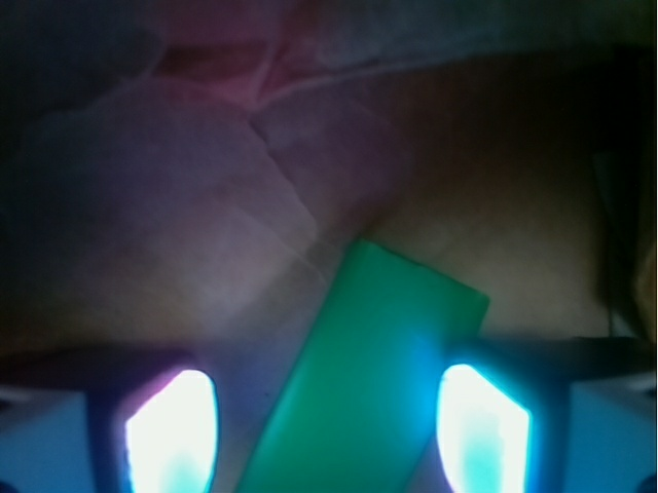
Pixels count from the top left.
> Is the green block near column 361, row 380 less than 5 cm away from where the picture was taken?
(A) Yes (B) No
(B)
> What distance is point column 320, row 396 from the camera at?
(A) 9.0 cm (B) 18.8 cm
(A)
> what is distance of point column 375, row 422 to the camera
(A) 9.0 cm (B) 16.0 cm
(A)
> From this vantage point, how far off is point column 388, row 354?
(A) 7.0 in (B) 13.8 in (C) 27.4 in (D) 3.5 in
(D)
